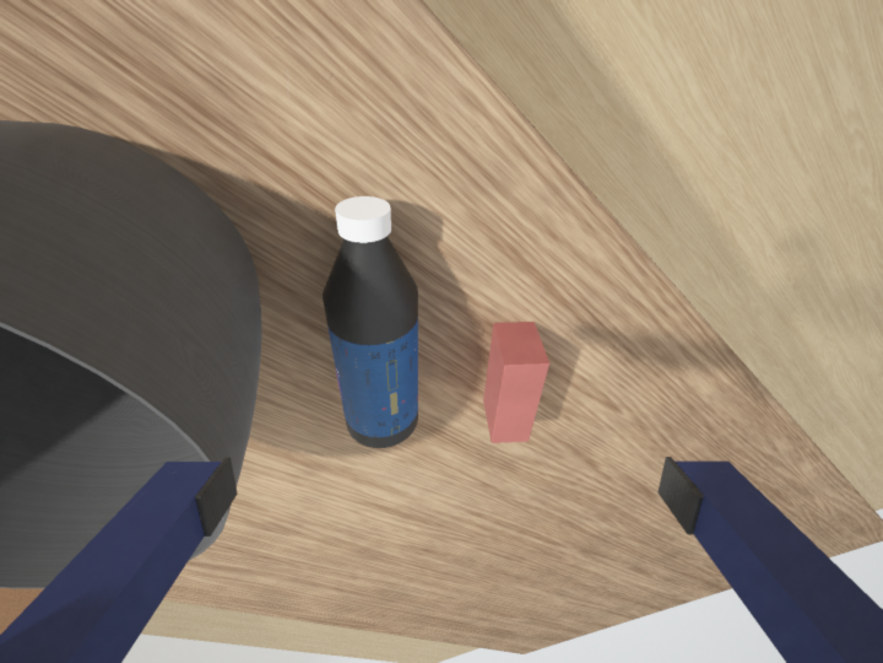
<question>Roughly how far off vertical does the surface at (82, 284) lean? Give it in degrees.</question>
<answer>3 degrees</answer>
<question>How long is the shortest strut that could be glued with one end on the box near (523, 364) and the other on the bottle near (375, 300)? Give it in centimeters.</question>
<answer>6.1 cm</answer>
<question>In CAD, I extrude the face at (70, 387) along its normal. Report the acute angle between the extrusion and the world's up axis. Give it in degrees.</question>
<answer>76 degrees</answer>
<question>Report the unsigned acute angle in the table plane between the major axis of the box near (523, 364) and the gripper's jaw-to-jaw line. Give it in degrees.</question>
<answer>89 degrees</answer>
